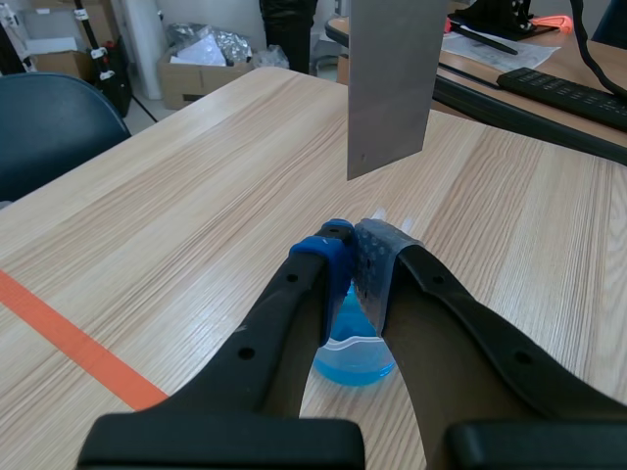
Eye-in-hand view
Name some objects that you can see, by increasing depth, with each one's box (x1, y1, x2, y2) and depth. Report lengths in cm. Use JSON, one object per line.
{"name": "blue transparent container", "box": [314, 286, 395, 386], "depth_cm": 22.2}
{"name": "dark blue chair", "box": [0, 72, 130, 201], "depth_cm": 47.5}
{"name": "black keyboard", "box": [497, 68, 627, 131], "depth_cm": 54.3}
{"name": "white paper sheet", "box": [442, 32, 559, 72], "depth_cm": 71.4}
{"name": "cardboard box", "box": [33, 52, 95, 81], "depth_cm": 178.1}
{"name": "black tripod", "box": [74, 0, 132, 117], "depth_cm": 185.7}
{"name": "white paper sheet", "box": [176, 33, 226, 67], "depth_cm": 201.1}
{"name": "cardboard box", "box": [158, 53, 253, 110], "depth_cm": 205.0}
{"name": "silver plastic bag", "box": [167, 23, 253, 66], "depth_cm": 207.4}

